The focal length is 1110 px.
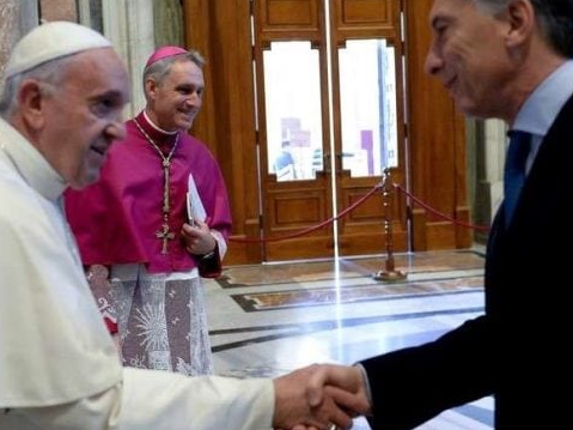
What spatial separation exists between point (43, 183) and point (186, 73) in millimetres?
2080

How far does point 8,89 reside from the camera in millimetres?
2242

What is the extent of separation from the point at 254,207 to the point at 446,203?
2.16 metres

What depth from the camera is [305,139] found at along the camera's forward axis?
12.1 metres

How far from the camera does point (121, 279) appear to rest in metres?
4.18

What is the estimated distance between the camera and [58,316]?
202cm

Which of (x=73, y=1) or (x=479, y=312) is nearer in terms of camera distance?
(x=479, y=312)

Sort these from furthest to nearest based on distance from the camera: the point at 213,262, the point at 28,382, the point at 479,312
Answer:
the point at 479,312, the point at 213,262, the point at 28,382

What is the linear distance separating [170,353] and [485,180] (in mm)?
8755

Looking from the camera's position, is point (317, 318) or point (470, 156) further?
point (470, 156)

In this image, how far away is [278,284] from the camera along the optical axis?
402 inches

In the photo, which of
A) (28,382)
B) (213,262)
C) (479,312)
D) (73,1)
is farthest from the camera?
(73,1)

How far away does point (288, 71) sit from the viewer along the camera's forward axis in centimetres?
1193

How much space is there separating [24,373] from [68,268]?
0.23m

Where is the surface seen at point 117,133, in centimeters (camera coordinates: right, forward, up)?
(-34, 224, 16)

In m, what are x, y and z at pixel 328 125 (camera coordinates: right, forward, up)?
(0.46, 12.05, 0.98)

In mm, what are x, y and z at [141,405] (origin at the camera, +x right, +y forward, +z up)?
(-272, 2095, -358)

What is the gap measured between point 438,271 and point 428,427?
5.37 metres

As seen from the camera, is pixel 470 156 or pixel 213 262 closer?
pixel 213 262

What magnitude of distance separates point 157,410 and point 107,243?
201cm

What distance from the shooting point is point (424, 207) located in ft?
38.6

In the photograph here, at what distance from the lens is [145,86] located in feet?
14.2

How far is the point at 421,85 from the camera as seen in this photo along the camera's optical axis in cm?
1201
